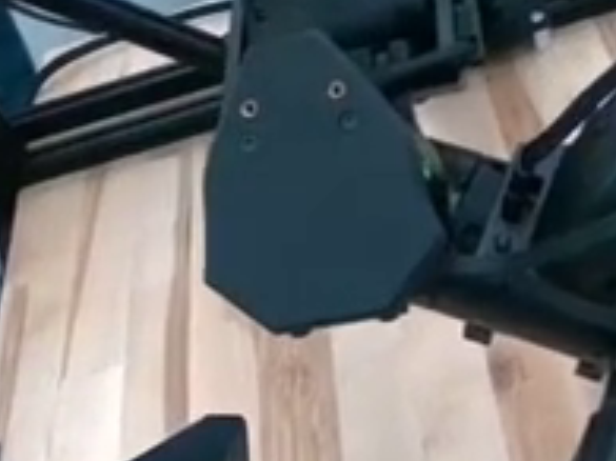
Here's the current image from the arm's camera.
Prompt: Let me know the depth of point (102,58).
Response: 0.891 metres

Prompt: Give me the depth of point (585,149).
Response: 0.301 metres

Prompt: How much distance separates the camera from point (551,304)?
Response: 0.311 metres

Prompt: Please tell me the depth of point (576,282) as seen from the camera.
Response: 0.305 metres

